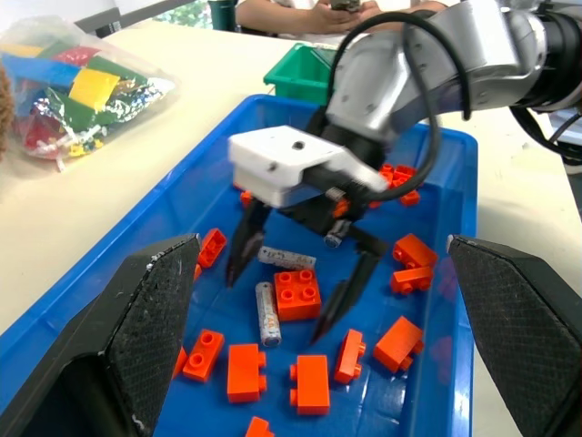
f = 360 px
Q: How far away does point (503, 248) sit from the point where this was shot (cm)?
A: 8.3 centimetres
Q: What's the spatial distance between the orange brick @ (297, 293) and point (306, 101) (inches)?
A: 8.7 inches
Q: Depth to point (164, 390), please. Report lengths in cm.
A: 7.5 centimetres
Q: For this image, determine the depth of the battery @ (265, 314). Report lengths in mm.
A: 245 millimetres
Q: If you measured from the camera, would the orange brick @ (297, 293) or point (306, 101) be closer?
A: the orange brick @ (297, 293)
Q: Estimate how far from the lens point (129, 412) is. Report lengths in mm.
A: 63 millimetres
